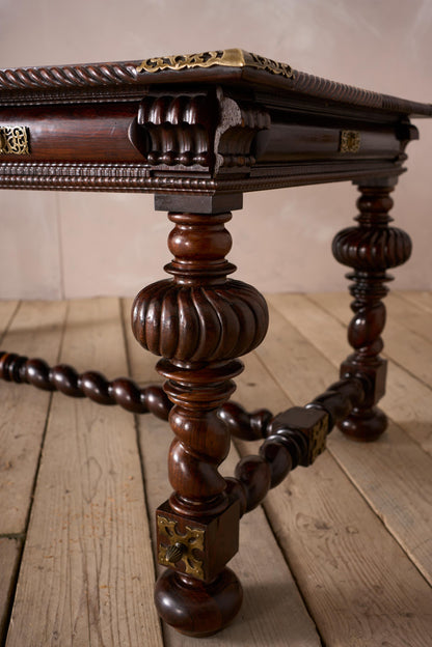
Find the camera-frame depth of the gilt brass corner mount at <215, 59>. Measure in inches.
The depth is 44.8 in.
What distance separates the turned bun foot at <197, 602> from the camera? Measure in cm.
About 139.0 cm from the camera.
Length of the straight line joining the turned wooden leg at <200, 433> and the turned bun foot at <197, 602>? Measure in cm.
~25.3 cm
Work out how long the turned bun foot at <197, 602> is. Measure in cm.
My estimate is 12.5 cm.
